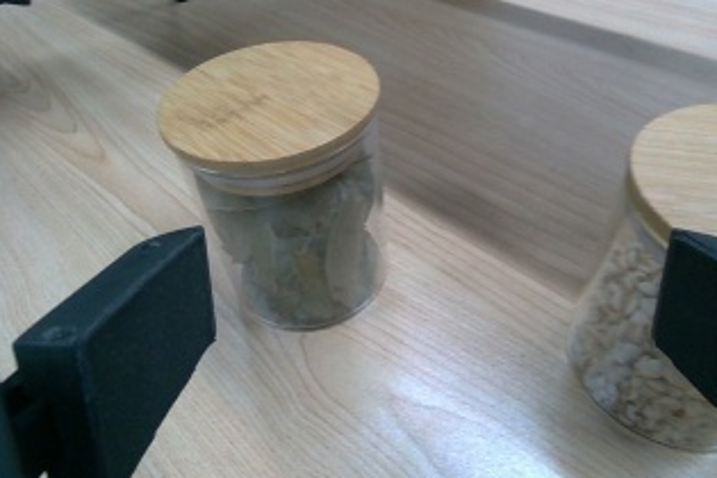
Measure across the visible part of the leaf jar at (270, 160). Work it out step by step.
Real span ≈ 10.3 cm
Endpoints: (267, 44), (276, 327)
Apparent span = √((276 − 267)² + (327 − 44)²) = 283 px
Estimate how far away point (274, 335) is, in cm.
18.9
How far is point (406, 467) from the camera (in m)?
0.153
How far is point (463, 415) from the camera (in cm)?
16.4
